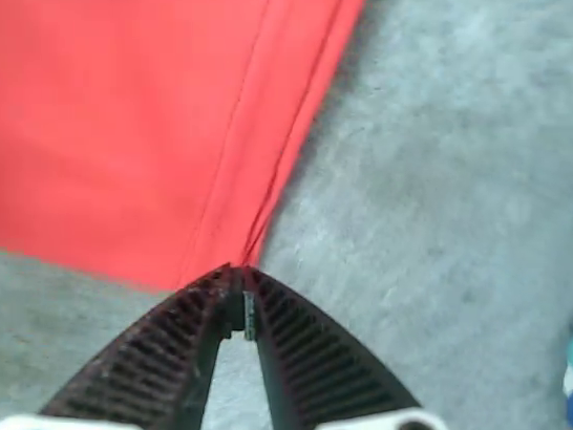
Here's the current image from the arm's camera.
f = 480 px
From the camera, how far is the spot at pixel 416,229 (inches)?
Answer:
6.7 inches
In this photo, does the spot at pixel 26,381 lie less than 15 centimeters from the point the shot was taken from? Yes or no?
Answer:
no
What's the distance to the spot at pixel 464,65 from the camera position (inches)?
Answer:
5.8 inches
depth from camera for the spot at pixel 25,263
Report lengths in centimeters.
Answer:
17.7 centimeters
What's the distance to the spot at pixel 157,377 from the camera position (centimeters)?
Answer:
8.8 centimeters
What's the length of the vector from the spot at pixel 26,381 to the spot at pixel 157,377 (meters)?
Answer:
0.148 meters
